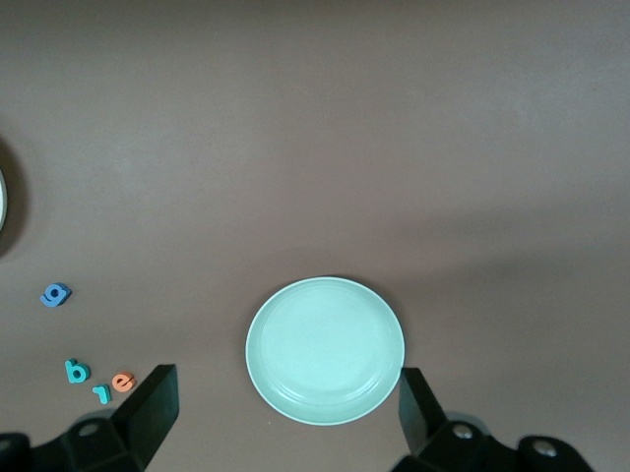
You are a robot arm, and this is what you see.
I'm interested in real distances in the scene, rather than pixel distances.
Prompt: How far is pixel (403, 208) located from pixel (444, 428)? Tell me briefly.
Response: About 380mm apart.

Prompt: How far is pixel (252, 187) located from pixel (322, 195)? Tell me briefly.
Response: About 86mm apart.

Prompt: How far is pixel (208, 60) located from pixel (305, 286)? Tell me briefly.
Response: About 294mm apart.

